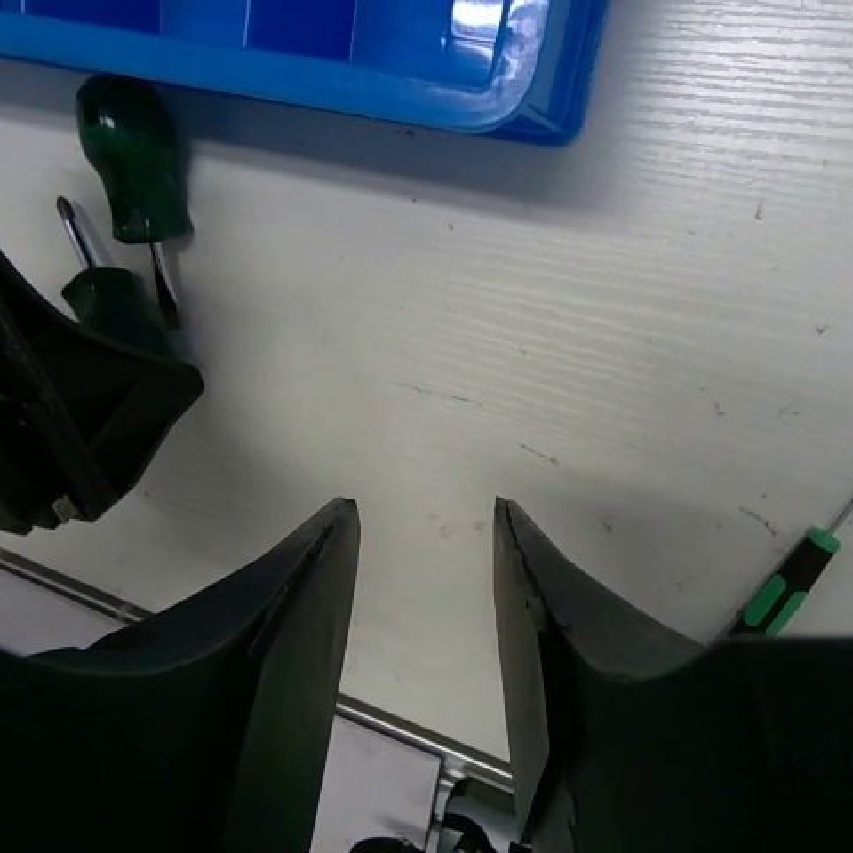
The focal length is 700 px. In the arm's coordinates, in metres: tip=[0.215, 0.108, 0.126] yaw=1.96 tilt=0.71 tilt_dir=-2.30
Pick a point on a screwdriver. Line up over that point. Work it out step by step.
Screwdriver: pixel (779, 599)
Going straight down, the gripper lands at: (551, 407)
Gap right in the image ≈ 0.082 m
Gap up in the image ≈ -0.058 m
Image right, in the arm's axes = (cos(yaw), sin(yaw)) = (cos(1.96), sin(1.96)) = (-0.379, 0.925)
Image up, in the arm's axes = (-sin(yaw), cos(yaw)) = (-0.925, -0.379)
Move = gap right × image right + gap up × image up = 0.082 × (-0.379, 0.925) + (-0.058) × (-0.925, -0.379) = (0.023, 0.098) m
Target = tip + move = (0.215, 0.108) + (0.023, 0.098) = (0.238, 0.206) m
Length of the move = √(0.023² + 0.098²) = 0.101 m
Lined up already (within 0.02 m)? 0.101 ≥ 0.02, so no
